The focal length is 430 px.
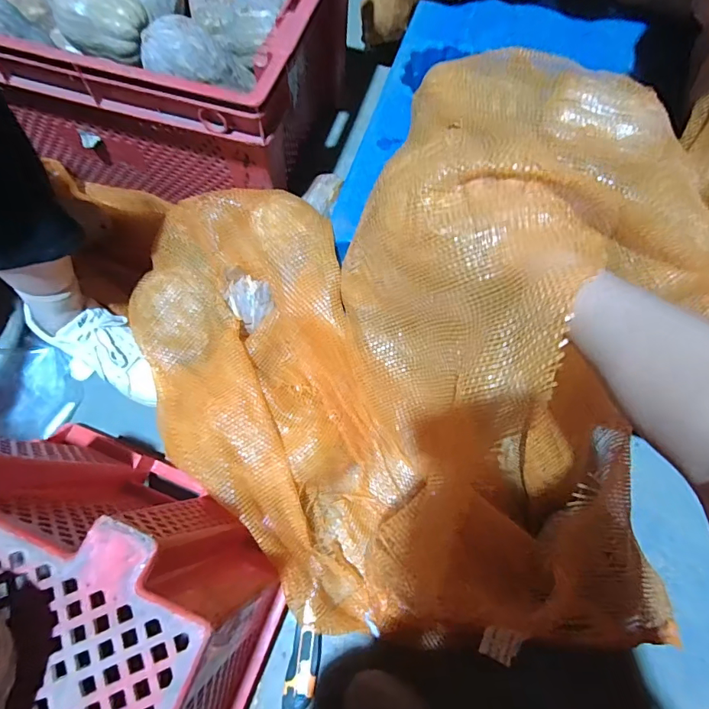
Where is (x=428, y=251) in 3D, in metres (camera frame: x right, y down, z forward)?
(0.073, -0.100, 0.424)

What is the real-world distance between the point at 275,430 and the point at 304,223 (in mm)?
288

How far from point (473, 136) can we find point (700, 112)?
32.5 cm

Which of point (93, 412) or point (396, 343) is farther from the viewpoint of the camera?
point (93, 412)

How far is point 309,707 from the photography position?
56.7 centimetres

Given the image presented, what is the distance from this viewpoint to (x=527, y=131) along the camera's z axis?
1.696 feet

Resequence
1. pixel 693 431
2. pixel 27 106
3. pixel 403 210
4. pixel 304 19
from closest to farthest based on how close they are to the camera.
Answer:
pixel 693 431 → pixel 403 210 → pixel 304 19 → pixel 27 106

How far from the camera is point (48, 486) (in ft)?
1.456

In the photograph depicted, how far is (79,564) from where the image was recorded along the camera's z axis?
33.2 cm

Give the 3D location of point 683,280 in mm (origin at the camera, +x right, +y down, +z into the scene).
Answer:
(383, -87, 506)

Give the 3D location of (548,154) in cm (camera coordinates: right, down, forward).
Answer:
(22.6, -23.3, 50.7)

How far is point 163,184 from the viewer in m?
0.750

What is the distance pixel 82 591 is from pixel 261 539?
22.4 centimetres

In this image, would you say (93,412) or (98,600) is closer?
(98,600)

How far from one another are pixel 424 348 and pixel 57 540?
38.4 centimetres

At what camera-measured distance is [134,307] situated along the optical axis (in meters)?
0.651

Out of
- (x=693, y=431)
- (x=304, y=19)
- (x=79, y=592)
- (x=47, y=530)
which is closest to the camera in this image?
(x=693, y=431)

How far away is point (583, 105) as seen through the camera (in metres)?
0.484

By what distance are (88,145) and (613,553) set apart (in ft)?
2.933

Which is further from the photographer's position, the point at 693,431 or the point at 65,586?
the point at 65,586

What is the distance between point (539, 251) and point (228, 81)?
54.0cm

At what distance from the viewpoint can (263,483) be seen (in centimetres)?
56.2

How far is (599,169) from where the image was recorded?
0.495 meters
